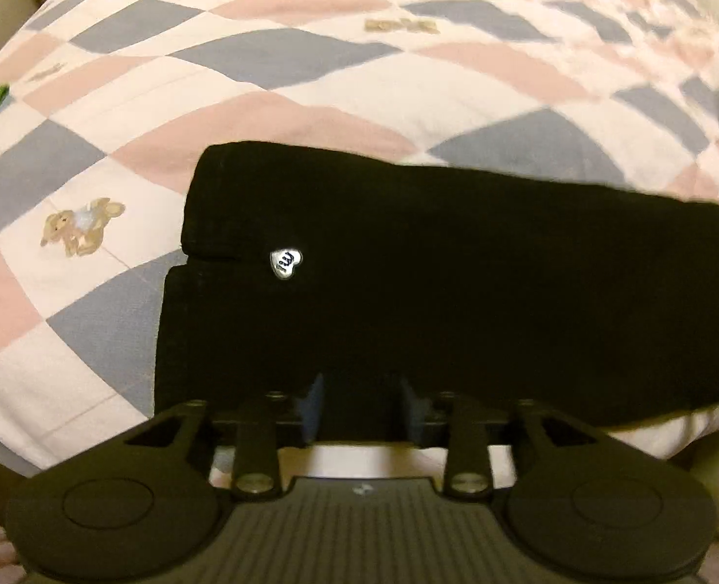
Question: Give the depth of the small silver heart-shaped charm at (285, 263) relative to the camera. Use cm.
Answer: Depth: 18.4 cm.

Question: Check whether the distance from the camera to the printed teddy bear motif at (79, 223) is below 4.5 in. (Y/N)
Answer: N

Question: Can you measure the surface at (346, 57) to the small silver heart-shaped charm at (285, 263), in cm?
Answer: About 22.6 cm.

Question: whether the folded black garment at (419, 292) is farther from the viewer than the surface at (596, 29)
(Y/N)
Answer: N

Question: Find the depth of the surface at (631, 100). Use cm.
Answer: I'd say 30.5 cm.

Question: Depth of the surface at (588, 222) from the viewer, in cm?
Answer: 21.9 cm from the camera.

